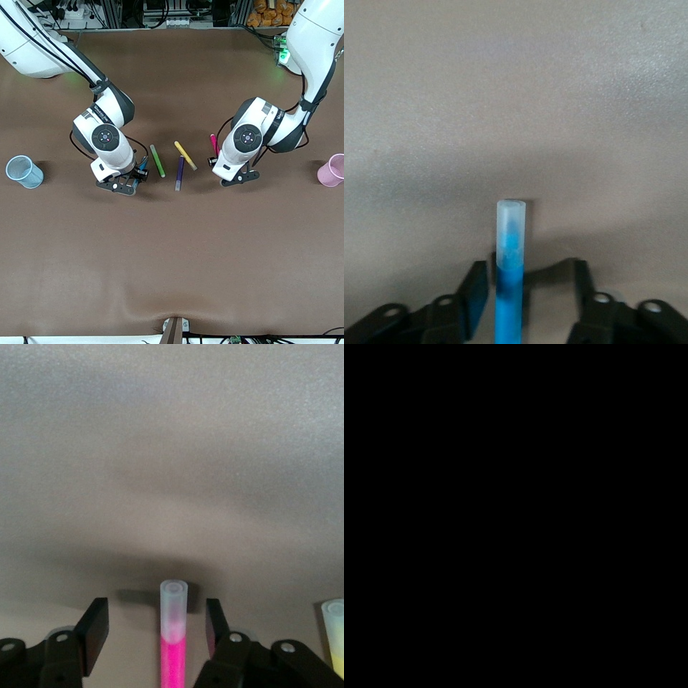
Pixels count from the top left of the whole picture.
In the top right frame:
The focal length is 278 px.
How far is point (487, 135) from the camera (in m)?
0.147
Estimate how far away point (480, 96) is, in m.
0.144
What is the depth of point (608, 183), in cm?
15.0
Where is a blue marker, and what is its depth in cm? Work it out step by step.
Pixel: (510, 276)
Edges: (496, 271), (523, 272)
Span in pixels = √((523 − 496)² + (272 − 271)²) = 27 px
True span ≈ 1.5 cm
Depth = focal length × true span / span in pixels = 278 × 1.5 / 27 = 15.4 cm
